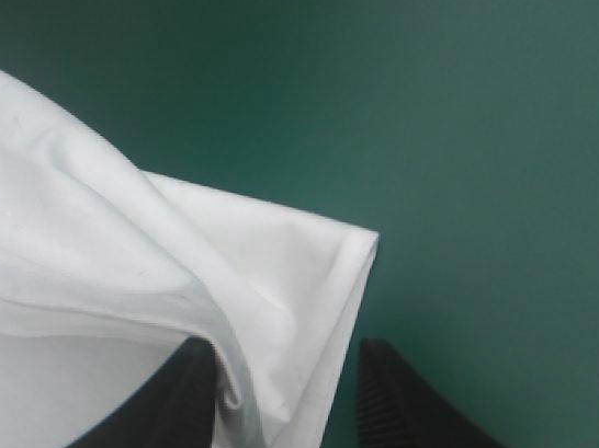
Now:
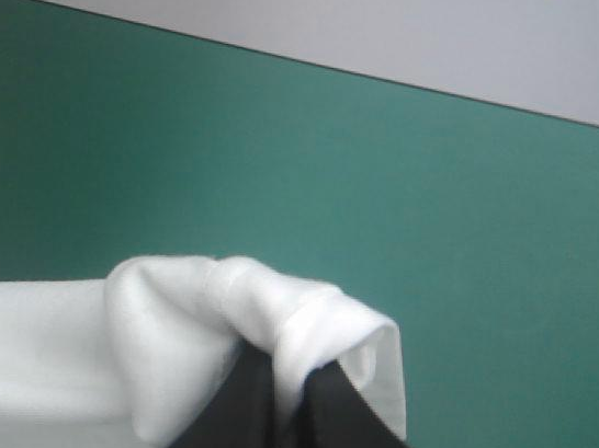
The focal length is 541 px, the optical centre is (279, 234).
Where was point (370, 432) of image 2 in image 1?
on the gripper
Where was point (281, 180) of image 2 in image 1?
out of view
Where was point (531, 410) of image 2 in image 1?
out of view
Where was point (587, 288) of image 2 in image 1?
out of view
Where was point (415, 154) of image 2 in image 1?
out of view
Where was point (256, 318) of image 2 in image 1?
moved
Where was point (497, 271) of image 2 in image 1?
out of view
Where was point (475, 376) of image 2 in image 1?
out of view
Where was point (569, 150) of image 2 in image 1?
out of view
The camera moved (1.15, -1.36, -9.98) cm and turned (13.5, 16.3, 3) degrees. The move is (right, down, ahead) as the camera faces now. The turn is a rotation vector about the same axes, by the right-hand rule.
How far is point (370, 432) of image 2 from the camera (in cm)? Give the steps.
Same point in image 1: it moves with the camera, so can't triangulate
Estimated depth ≈ 8.1 cm
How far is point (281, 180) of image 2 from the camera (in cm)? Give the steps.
Same point in image 1: out of view, so can't triangulate
Estimated depth ≈ 32.2 cm
